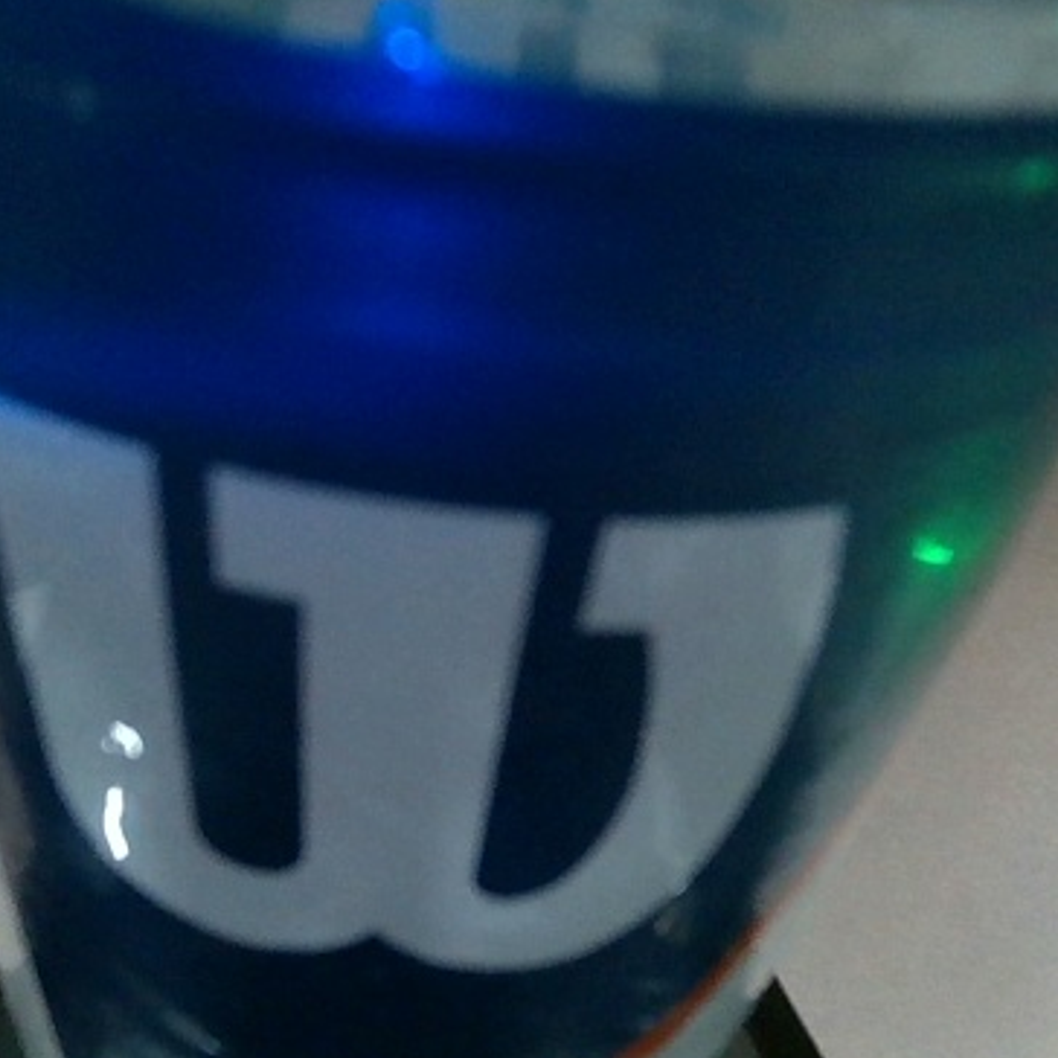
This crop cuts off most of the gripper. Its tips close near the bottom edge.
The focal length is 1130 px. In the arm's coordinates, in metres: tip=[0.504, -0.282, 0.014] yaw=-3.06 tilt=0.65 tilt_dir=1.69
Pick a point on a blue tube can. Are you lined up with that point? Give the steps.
Blue tube can: pixel (385, 675)
Going straight down, the gripper lands at: (381, 873)
Offset right in the image ≈ 0.005 m
Offset up in the image ≈ 0.071 m
Image right, in the arm's axes = (cos(yaw), sin(yaw)) = (cos(-3.06), sin(-3.06)) = (-0.997, -0.082)
Image up, in the arm's axes = (-sin(yaw), cos(yaw)) = (0.082, -0.997)
Move = offset right × image right + offset up × image up = 0.005 × (-0.997, -0.082) + 0.071 × (0.082, -0.997) = (0.001, -0.071) m
Target = tip + move = (0.504, -0.282) + (0.001, -0.071) = (0.505, -0.353) m
Length of the move = √(0.001² + (-0.071)²) = 0.071 m
Lined up (within 0.02 m)? 0.071 ≥ 0.02, so no
